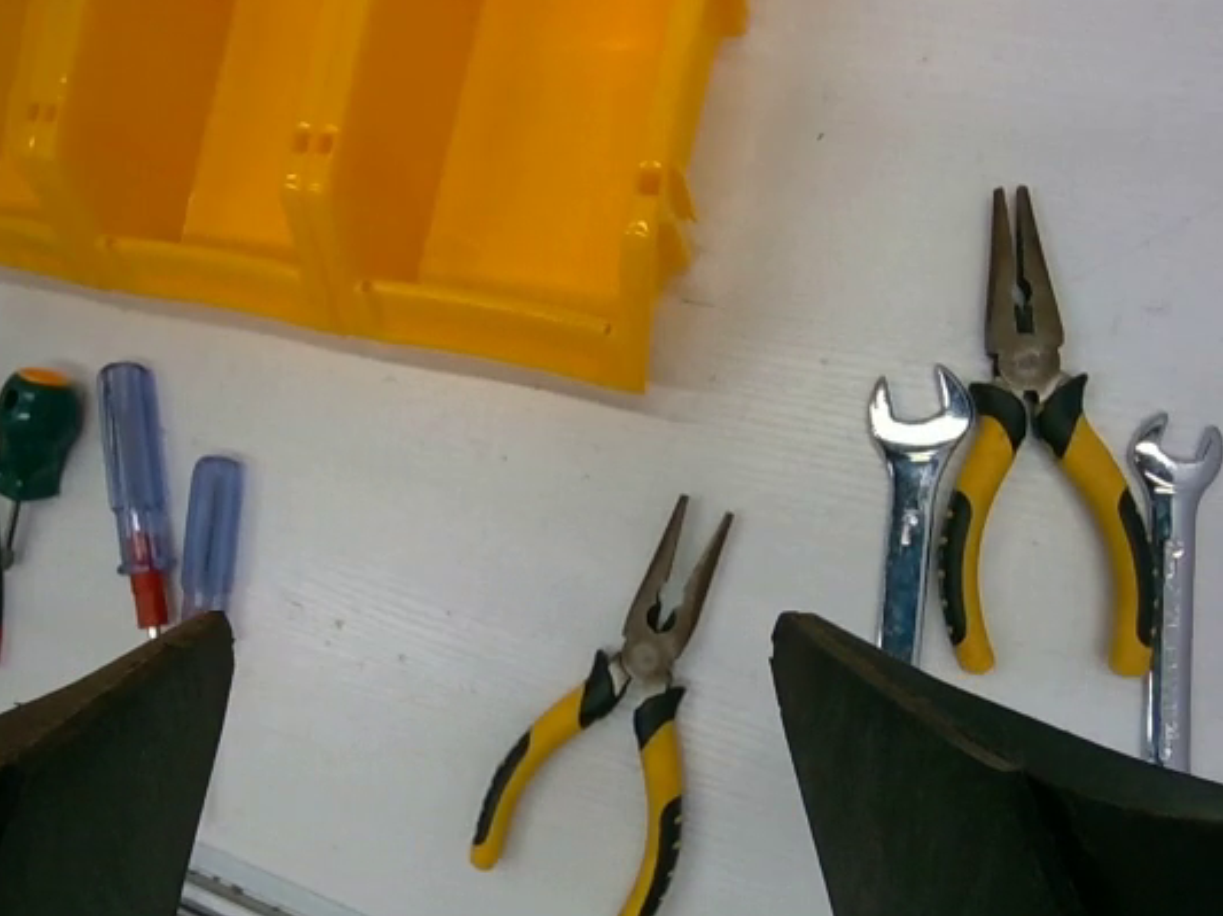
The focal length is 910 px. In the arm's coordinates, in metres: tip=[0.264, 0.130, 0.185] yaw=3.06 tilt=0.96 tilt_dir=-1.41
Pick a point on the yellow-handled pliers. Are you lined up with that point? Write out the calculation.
Yellow-handled pliers: pixel (659, 639)
Spot straight below the gripper: (675, 596)
Offset right in the picture: about -0.005 m
Offset up in the picture: about -0.015 m
Picture right, in the arm's axes = (cos(yaw), sin(yaw)) = (cos(3.06), sin(3.06)) = (-0.997, 0.082)
Picture up, in the arm's axes = (-sin(yaw), cos(yaw)) = (-0.082, -0.997)
Move = offset right * picture right + offset up * picture up = -0.005 * (-0.997, 0.082) + (-0.015) * (-0.082, -0.997) = (0.006, 0.015) m
Goal = tip + move = (0.264, 0.130) + (0.006, 0.015) = (0.270, 0.145) m
Distance to move = sqrt(0.006^2 + 0.015^2) = 0.016 m
Lined up (within 0.02 m)? 0.016 < 0.02, so yes
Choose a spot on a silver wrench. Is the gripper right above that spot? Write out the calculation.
Silver wrench: pixel (1173, 480)
Spot straight below the gripper: (675, 596)
Offset right in the picture: about 0.160 m
Offset up in the picture: about 0.035 m
Picture right, in the arm's axes = (cos(yaw), sin(yaw)) = (cos(3.06), sin(3.06)) = (-0.997, 0.082)
Picture up, in the arm's axes = (-sin(yaw), cos(yaw)) = (-0.082, -0.997)
Move = offset right * picture right + offset up * picture up = 0.160 * (-0.997, 0.082) + 0.035 * (-0.082, -0.997) = (-0.162, -0.022) m
Goal = tip + move = (0.264, 0.130) + (-0.162, -0.022) = (0.102, 0.108) m
Distance to move = sqrt((-0.162)^2 + (-0.022)^2) = 0.163 m
Lined up (within 0.02 m)? 0.163 >= 0.02, so no
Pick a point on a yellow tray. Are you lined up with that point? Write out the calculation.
Yellow tray: pixel (393, 141)
Spot straight below the gripper: (675, 596)
Offset right in the picture: about -0.089 m
Offset up in the picture: about 0.164 m
Picture right, in the arm's axes = (cos(yaw), sin(yaw)) = (cos(3.06), sin(3.06)) = (-0.997, 0.082)
Picture up, in the arm's axes = (-sin(yaw), cos(yaw)) = (-0.082, -0.997)
Move = offset right * picture right + offset up * picture up = -0.089 * (-0.997, 0.082) + 0.164 * (-0.082, -0.997) = (0.075, -0.171) m
Goal = tip + move = (0.264, 0.130) + (0.075, -0.171) = (0.339, -0.041) m
Distance to move = sqrt(0.075^2 + (-0.171)^2) = 0.187 m
Lined up (within 0.02 m)? 0.187 >= 0.02, so no
